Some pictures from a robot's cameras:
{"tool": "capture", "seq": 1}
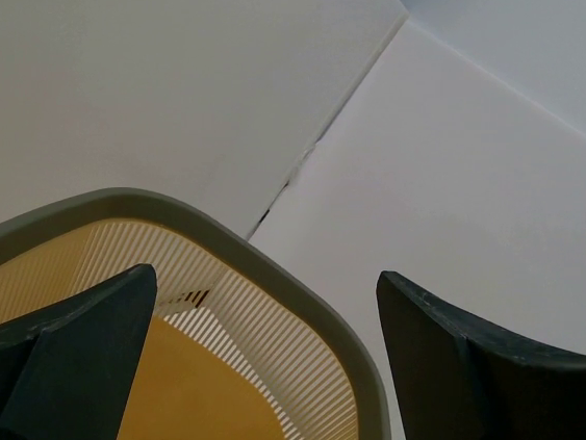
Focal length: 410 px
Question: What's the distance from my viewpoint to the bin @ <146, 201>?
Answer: 295 millimeters

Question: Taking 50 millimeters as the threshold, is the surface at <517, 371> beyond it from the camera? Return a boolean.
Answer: True

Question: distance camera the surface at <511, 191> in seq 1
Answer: 482 millimeters

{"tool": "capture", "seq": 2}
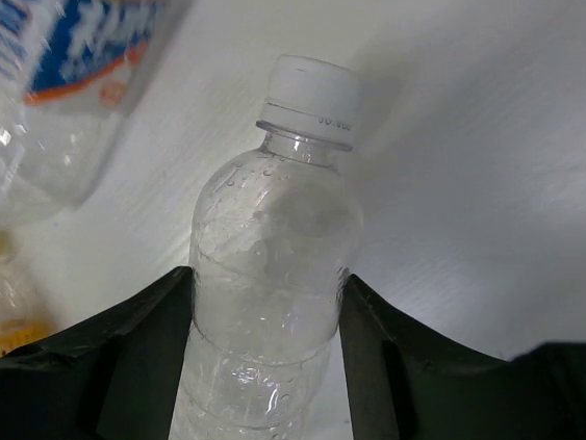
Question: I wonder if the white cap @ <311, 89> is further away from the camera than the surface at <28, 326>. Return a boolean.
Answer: False

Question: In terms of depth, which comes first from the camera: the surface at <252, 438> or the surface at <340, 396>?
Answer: The surface at <252, 438>

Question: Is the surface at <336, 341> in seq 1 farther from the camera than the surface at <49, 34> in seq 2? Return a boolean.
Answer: True

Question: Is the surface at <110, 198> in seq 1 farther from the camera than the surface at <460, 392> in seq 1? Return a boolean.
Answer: True

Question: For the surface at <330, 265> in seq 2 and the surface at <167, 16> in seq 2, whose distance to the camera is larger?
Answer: The surface at <167, 16> in seq 2

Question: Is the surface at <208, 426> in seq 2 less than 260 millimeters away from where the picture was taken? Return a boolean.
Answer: True

